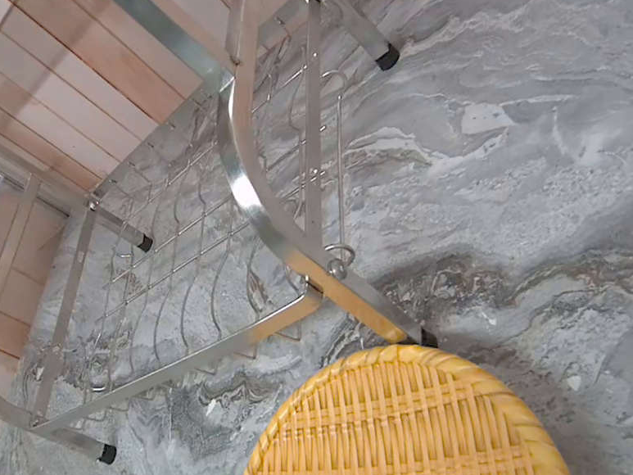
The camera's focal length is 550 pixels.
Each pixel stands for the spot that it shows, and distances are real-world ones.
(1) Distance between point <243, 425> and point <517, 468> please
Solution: My estimate is 18.9 centimetres.
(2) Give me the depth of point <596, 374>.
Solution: The camera is 25.8 centimetres from point <596, 374>.
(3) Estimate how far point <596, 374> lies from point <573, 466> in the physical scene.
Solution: ~3.7 centimetres
